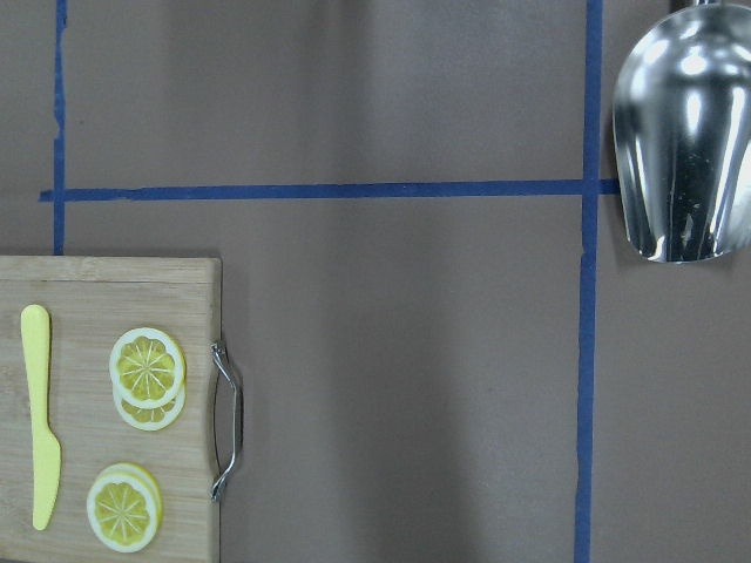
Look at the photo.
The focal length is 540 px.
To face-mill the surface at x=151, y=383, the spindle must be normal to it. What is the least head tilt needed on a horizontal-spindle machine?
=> Roughly 87 degrees
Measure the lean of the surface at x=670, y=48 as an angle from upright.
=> Roughly 71 degrees
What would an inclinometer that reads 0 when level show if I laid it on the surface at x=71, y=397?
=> Roughly 0 degrees
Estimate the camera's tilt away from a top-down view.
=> Roughly 11 degrees
